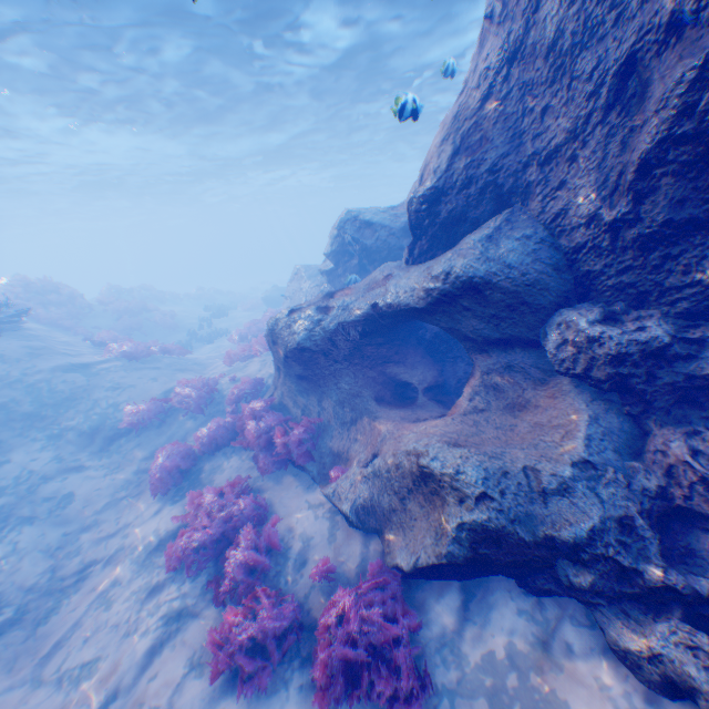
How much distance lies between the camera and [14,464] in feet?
31.1

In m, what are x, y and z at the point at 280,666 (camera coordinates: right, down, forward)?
(-1.04, 4.42, 5.03)

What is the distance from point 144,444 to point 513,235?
11.0 m

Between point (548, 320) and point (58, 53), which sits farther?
point (58, 53)

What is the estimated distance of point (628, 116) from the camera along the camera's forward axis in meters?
4.24

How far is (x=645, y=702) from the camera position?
348 cm

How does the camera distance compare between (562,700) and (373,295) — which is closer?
(562,700)

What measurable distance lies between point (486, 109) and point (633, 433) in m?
5.47

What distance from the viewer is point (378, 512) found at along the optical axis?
614cm

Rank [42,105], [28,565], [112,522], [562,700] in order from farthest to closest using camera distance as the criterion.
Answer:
[42,105]
[112,522]
[28,565]
[562,700]

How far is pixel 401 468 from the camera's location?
5.77m

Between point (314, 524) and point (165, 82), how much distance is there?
844 inches

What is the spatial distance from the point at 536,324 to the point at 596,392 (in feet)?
4.31

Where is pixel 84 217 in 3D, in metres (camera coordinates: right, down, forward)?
(-40.47, -20.53, 53.19)

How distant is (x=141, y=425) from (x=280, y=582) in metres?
7.66

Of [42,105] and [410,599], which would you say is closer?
[410,599]

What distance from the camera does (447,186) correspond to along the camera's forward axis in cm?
651

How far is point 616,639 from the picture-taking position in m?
3.79

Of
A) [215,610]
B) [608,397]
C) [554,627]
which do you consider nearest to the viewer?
[554,627]

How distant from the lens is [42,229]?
60.2 metres

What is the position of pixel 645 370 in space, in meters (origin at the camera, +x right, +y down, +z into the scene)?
(3.68, 0.20, 4.48)

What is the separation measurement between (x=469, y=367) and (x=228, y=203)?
57828 mm

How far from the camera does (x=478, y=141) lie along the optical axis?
6020 mm
